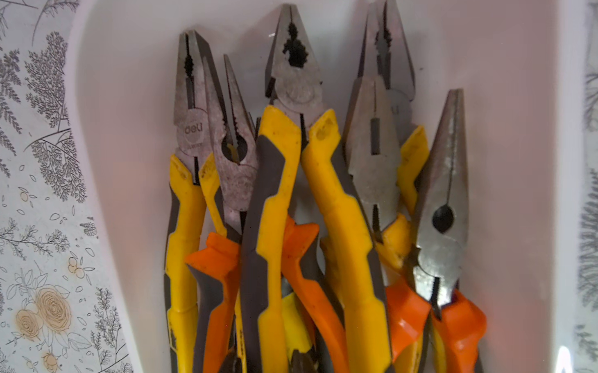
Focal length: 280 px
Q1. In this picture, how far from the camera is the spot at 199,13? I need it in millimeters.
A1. Somewhere near 123 millimeters.

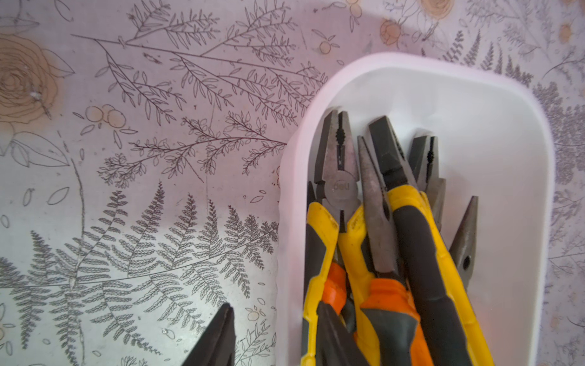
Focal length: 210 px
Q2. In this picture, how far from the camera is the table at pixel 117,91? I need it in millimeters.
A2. Somewhere near 120 millimeters.

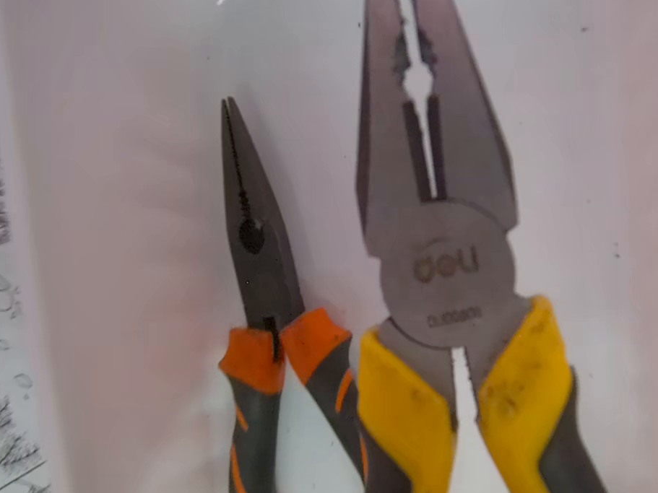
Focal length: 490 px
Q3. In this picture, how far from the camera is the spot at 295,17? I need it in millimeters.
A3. Somewhere near 166 millimeters.

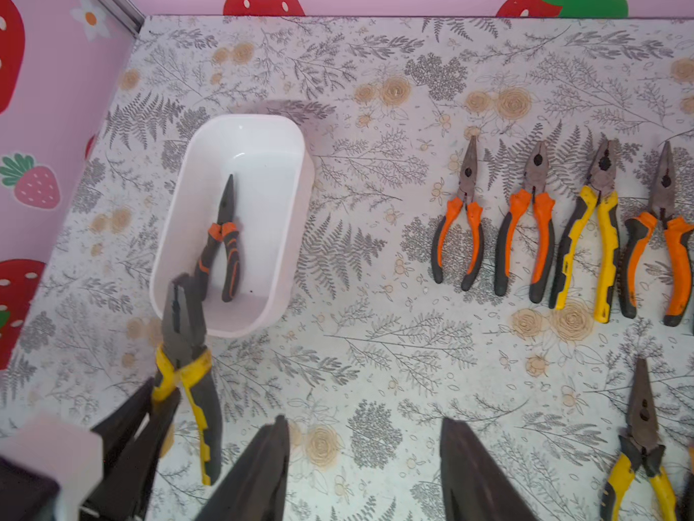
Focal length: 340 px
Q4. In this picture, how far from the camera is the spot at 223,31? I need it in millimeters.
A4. Somewhere near 579 millimeters.

